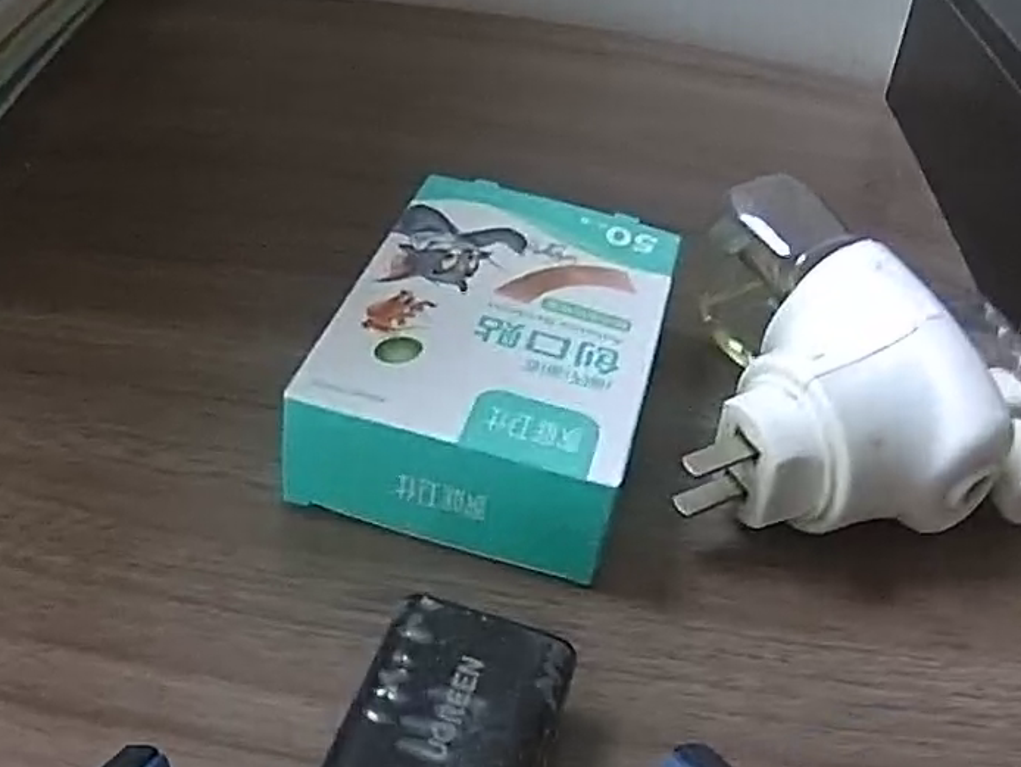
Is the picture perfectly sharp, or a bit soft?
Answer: A bit soft and grainy.
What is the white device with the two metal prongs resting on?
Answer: A brown wood-grain surface.
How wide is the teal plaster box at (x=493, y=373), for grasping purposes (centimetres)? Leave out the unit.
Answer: 7.0
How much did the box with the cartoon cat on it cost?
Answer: Can't tell from the photo.
